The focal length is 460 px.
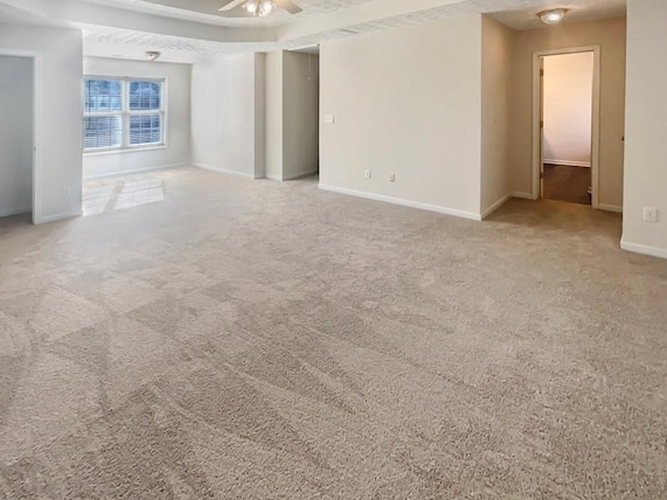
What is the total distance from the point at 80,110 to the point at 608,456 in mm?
6399

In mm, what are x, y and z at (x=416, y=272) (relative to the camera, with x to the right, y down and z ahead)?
(719, 200, 3994)

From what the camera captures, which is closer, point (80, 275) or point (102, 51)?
point (80, 275)

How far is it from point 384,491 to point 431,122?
5.25 m

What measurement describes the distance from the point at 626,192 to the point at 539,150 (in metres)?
2.59

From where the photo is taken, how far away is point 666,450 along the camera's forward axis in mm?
1884

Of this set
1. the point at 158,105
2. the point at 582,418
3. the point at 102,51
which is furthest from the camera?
the point at 158,105

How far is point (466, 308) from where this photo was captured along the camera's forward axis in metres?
3.27

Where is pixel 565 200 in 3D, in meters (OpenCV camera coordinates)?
(3.55, -0.75, 7.08)

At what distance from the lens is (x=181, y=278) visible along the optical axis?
382cm

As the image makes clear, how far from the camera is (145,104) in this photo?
9.69 m

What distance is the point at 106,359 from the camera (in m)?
2.55

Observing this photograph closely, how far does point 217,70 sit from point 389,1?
16.3 feet

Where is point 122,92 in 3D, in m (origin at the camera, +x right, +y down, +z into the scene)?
(-4.26, -3.16, 9.21)

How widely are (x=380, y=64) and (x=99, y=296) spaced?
4.90 meters

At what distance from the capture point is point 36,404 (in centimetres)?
215

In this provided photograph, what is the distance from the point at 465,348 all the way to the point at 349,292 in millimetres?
1090

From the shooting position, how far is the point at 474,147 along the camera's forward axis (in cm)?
578

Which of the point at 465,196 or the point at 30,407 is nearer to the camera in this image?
the point at 30,407

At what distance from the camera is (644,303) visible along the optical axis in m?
3.36

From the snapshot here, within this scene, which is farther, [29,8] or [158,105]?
[158,105]

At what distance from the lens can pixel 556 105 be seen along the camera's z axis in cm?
1039

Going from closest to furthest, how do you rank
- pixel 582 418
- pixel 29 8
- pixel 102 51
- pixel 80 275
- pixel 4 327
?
pixel 582 418, pixel 4 327, pixel 80 275, pixel 29 8, pixel 102 51
